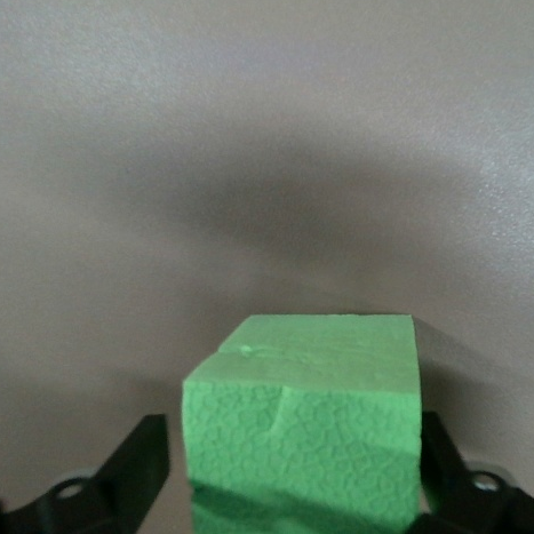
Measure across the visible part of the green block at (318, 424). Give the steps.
True size ≈ 5.6 cm
Edges: (183, 424), (420, 424)
Apparent size = 420 − 183 = 237 px
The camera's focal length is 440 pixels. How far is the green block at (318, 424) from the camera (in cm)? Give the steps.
Distance = focal length × true size / apparent size = 440 × 5.6 / 237 = 10.4 cm
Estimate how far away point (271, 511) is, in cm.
10.6
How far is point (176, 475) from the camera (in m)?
0.178
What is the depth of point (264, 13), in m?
0.146
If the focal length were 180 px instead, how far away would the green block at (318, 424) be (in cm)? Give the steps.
Distance = focal length × true size / apparent size = 180 × 5.6 / 237 = 4.3 cm
